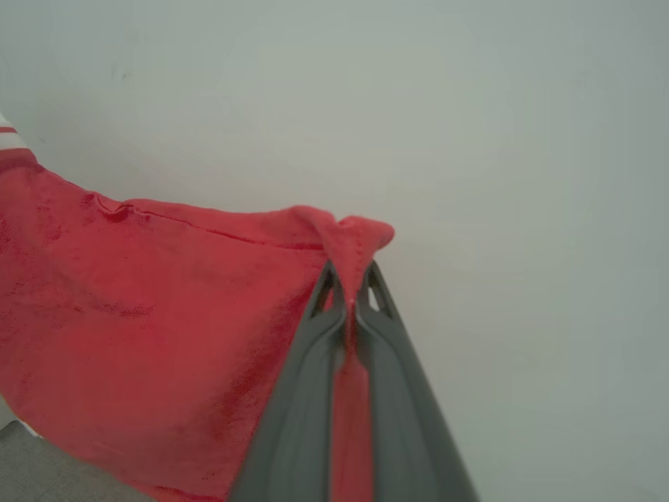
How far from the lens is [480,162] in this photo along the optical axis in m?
0.22

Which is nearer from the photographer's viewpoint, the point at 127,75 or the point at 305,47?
the point at 305,47

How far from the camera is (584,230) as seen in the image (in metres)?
0.21

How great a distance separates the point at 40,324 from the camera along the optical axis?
22.9 cm

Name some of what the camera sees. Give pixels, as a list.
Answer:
- garment [110, 314]

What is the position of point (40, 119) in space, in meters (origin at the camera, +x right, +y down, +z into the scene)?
(-0.269, -0.120, 0.308)

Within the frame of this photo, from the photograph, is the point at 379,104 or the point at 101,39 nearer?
the point at 379,104

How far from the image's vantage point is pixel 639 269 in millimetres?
217

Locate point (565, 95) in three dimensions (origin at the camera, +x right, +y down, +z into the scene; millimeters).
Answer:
(135, -91, 191)

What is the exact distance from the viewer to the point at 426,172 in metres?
0.23

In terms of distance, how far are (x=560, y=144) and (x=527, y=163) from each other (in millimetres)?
21

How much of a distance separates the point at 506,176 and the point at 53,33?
367 mm

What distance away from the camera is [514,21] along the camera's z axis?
186 mm

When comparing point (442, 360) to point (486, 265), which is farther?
point (442, 360)

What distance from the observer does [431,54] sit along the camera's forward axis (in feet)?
0.67

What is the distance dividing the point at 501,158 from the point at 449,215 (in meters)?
0.05

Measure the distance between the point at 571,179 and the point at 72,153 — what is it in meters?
0.41

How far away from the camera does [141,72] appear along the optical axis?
260mm
